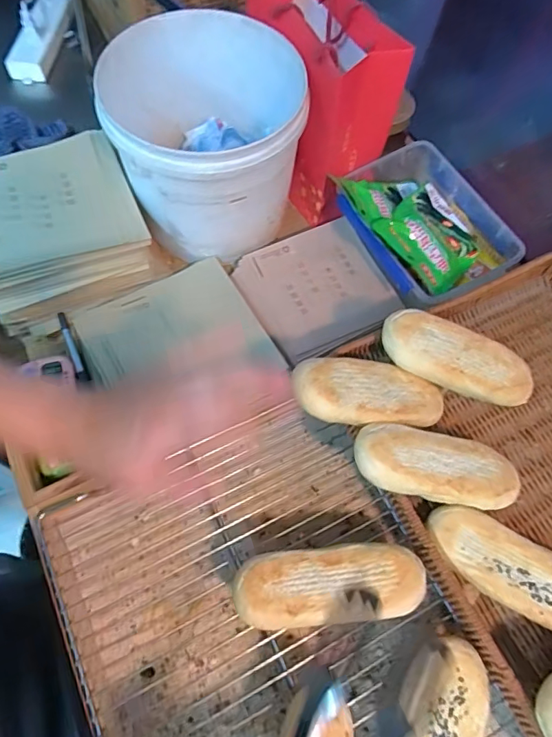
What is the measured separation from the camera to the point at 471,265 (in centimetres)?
62.7

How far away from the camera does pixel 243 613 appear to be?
40.3 centimetres

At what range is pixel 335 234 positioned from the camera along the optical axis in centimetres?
65.0

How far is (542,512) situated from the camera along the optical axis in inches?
18.54

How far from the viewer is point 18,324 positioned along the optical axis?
578 mm

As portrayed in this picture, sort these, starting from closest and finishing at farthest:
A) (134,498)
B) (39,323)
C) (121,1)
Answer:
1. (134,498)
2. (39,323)
3. (121,1)

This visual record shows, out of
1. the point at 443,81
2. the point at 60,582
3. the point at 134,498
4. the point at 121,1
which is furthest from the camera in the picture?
the point at 443,81

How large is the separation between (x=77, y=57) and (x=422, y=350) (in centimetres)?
76.3

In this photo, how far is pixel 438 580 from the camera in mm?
441

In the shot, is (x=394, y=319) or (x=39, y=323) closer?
(x=394, y=319)

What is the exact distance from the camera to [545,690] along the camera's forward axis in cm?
35.7

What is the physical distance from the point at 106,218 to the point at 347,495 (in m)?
0.403

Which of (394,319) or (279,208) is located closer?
(394,319)

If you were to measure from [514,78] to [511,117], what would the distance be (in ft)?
0.460

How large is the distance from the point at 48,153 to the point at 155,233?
0.150 metres

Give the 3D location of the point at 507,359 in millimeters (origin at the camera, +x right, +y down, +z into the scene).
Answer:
(226, -9, 491)

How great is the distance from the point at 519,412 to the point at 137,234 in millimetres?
446

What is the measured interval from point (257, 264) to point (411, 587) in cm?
40.5

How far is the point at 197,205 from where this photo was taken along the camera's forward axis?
53.8cm

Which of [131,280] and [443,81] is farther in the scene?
[443,81]

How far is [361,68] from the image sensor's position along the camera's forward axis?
1.632 ft

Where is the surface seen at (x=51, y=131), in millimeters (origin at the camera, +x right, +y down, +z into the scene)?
(-311, -328, 695)

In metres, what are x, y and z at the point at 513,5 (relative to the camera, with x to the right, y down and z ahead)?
(0.823, -1.256, 1.739)
